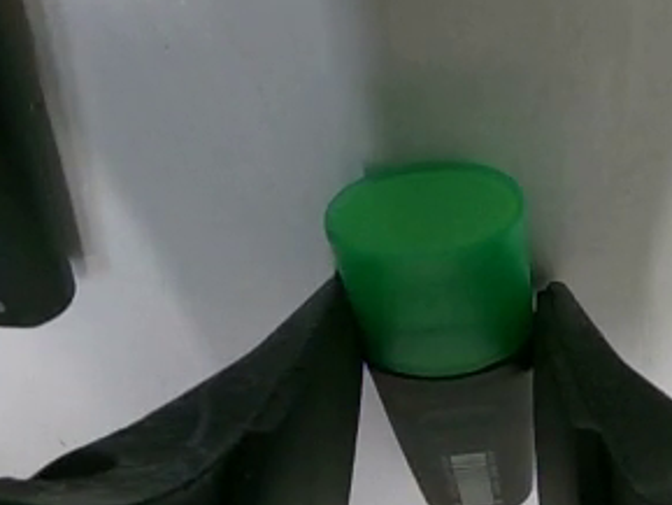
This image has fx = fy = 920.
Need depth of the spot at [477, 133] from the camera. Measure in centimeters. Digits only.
11.6
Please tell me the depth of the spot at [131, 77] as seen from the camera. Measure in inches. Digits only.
4.4
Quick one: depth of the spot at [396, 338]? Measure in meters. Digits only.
0.126
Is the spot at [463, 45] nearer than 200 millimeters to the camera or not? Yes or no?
Yes
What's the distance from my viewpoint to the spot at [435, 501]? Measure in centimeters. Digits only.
17.3
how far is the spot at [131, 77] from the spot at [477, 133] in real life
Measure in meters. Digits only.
0.043
